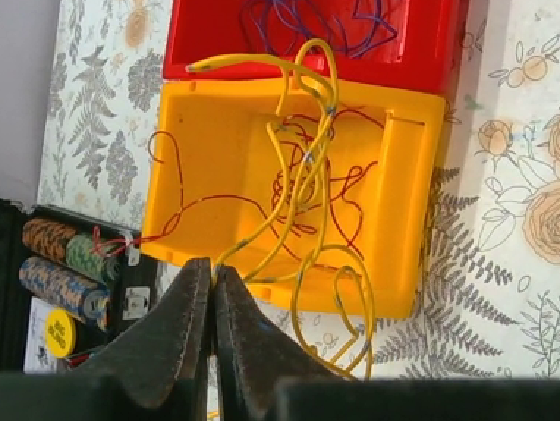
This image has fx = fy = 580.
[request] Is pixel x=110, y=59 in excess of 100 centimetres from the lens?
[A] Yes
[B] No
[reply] B
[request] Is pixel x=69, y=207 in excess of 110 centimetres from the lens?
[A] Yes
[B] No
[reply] B
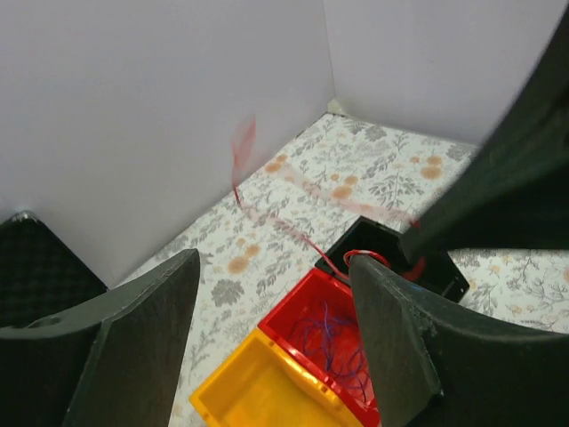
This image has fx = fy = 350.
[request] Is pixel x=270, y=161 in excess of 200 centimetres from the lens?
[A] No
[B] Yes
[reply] A
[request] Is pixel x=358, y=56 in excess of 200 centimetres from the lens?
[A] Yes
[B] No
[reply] B
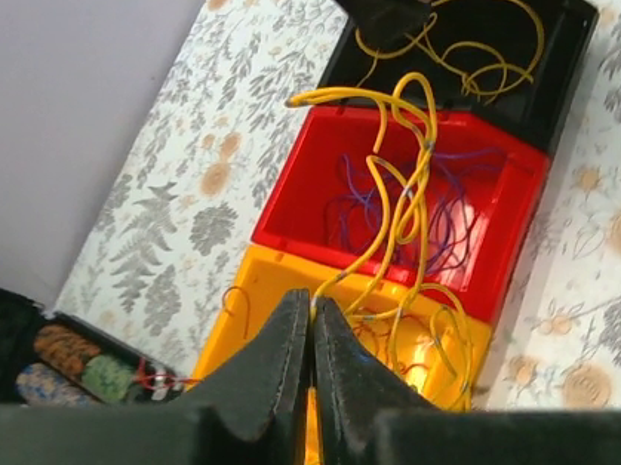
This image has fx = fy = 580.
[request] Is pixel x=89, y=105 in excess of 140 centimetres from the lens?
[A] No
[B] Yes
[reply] A
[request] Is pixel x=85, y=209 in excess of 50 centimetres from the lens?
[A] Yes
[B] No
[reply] A
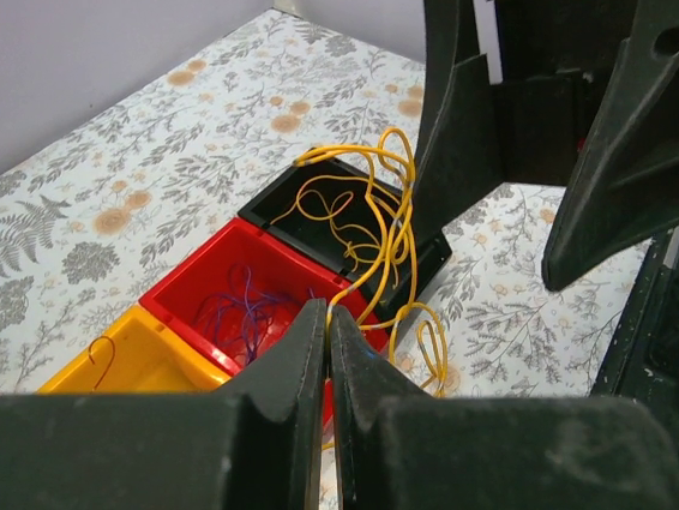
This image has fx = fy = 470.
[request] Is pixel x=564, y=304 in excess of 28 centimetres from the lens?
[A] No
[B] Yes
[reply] B
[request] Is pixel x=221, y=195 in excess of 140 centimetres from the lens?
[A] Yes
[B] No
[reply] B
